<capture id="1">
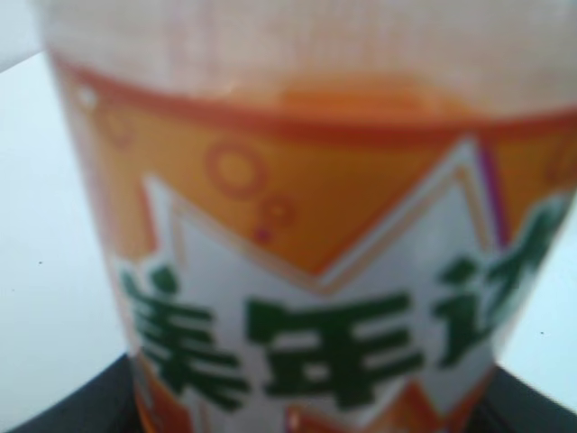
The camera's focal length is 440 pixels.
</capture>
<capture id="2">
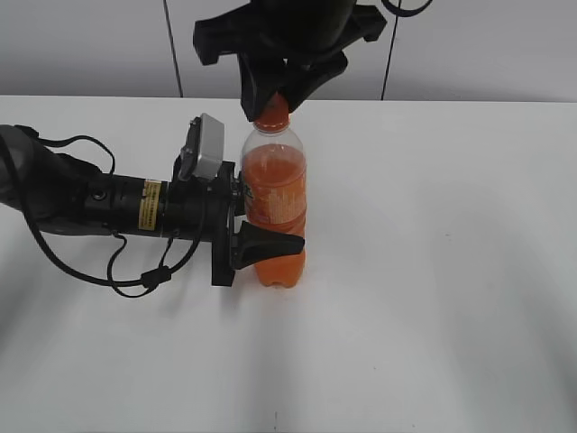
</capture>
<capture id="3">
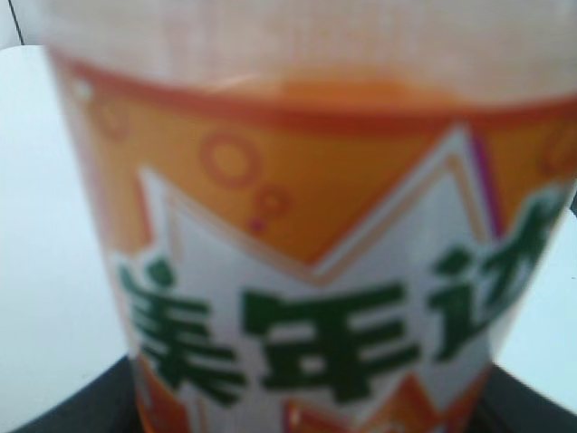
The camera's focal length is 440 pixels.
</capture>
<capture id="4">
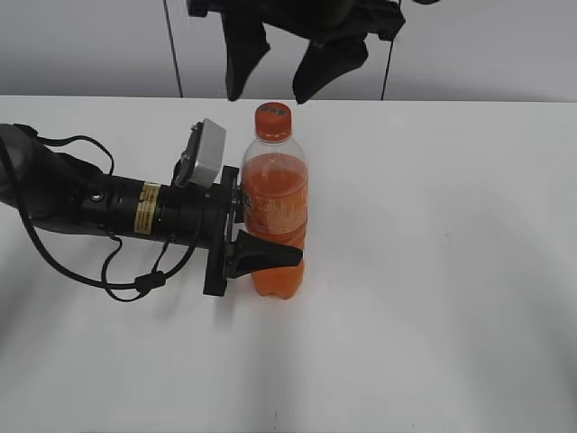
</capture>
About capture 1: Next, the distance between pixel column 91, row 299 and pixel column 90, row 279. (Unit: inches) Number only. 0.5
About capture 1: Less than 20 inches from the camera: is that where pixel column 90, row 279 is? Yes
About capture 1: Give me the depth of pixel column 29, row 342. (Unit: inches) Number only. 7.5
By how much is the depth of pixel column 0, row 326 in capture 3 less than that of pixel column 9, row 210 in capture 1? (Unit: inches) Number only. 3.0
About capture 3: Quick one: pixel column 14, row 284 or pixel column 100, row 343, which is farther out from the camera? pixel column 14, row 284
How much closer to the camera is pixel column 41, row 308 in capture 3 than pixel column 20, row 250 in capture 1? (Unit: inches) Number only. 1.7
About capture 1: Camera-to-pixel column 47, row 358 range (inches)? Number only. 7.2
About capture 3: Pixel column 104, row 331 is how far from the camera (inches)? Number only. 7.3
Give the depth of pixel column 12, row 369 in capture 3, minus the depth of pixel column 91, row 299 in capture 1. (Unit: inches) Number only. -1.2
